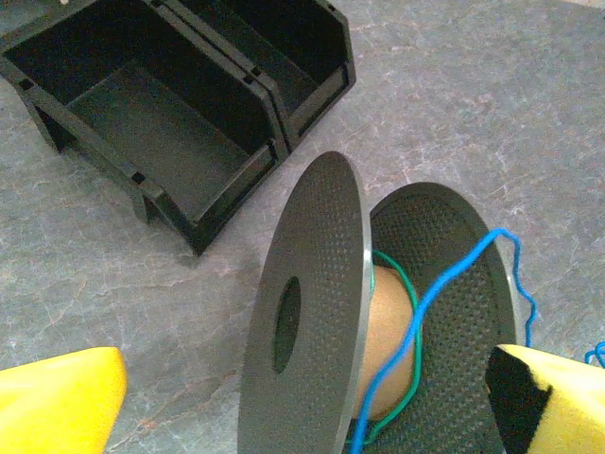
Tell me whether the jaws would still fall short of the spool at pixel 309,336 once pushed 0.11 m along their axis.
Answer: No
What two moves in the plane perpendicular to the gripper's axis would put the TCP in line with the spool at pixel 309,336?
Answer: Right: 0.003 m, down: 0.041 m
